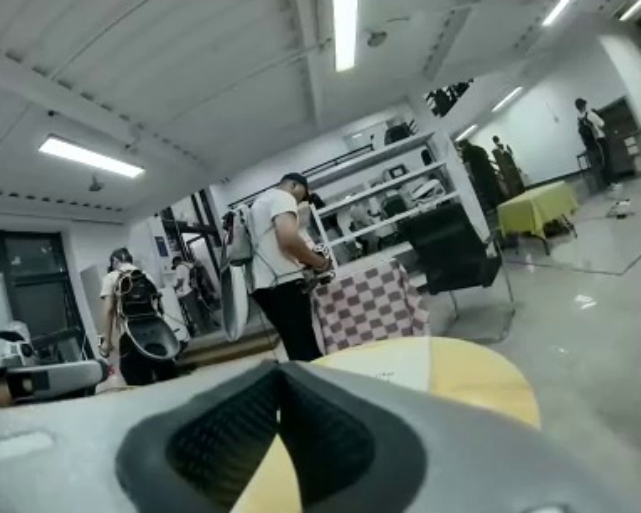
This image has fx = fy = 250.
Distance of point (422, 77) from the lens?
3.55 m
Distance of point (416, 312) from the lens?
1.67 m
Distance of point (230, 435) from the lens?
0.07 m
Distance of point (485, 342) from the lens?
1.66 m
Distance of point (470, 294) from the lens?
2.57 m
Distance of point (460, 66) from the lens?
3.44 m
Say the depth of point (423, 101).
3.61 m
